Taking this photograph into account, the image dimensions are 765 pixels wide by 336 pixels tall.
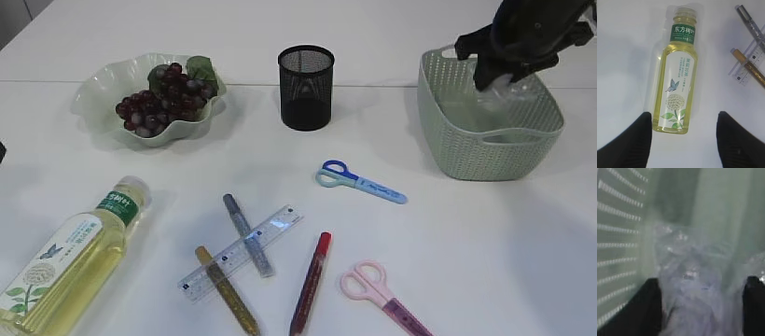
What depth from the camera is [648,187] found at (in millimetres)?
246

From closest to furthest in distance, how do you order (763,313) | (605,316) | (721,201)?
(763,313)
(605,316)
(721,201)

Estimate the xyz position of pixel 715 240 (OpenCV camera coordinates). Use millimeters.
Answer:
(29, -9, 246)

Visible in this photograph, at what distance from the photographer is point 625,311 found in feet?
0.308

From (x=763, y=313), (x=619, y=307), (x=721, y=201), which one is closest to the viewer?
(x=763, y=313)

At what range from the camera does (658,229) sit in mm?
248

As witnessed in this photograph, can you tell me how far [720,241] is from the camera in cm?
24.6

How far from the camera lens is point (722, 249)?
0.245 meters

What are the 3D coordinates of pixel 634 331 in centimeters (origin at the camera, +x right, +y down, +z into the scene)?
(-1.2, 2.1, 8.3)

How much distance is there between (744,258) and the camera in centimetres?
24.5

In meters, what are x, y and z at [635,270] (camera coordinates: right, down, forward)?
(-0.036, 0.015, 0.246)

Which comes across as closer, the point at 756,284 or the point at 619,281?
the point at 756,284

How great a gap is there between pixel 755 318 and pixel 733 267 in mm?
146

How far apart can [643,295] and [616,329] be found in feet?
0.067

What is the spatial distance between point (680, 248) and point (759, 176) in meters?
0.091

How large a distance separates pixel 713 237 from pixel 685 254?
0.091 ft

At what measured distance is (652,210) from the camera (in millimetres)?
247

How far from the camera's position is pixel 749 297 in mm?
106

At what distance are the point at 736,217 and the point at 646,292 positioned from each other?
6.21 inches

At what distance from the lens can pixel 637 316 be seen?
0.090m

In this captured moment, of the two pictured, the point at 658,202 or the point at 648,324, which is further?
the point at 658,202

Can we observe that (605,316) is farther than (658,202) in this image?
No
